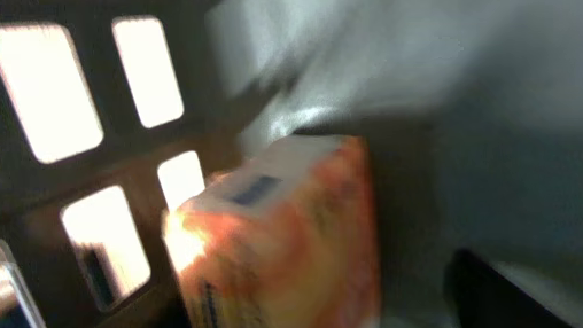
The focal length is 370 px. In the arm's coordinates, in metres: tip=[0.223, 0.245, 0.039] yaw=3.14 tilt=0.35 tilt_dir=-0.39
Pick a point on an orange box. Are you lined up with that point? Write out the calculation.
Orange box: at (288, 241)
Spot straight below the gripper: (331, 270)
Error right in the picture ≈ -0.001 m
Error up in the picture ≈ 0.023 m
Picture right, in the arm's axes = (cos(yaw), sin(yaw)) = (cos(3.14), sin(3.14)) = (-1.000, 0.002)
Picture up, in the arm's axes = (-sin(yaw), cos(yaw)) = (-0.002, -1.000)
Move = error right × picture right + error up × picture up = -0.001 × (-1.000, 0.002) + 0.023 × (-0.002, -1.000) = (0.001, -0.023) m
New position = tip + move = (0.223, 0.245) + (0.001, -0.023) = (0.224, 0.222) m
Length of the move = √(0.001² + (-0.023)²) = 0.023 m
Lined up (within 0.02 m)? 0.023 ≥ 0.02, so no
